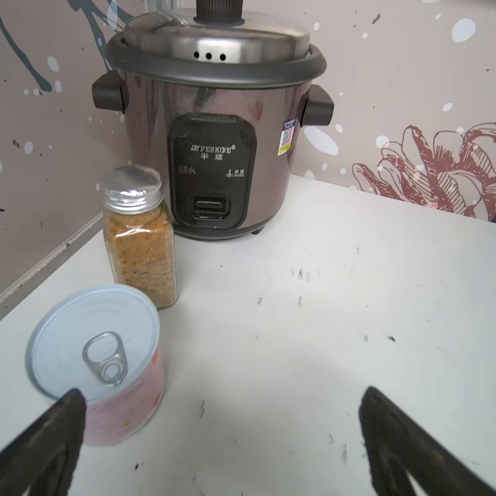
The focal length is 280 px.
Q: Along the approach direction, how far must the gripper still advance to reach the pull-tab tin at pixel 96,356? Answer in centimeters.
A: About 5.1 cm.
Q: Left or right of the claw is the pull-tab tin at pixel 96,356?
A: Left.
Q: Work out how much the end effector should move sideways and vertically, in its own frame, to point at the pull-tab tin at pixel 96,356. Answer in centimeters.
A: 7.1 cm left, 3.7 cm down.
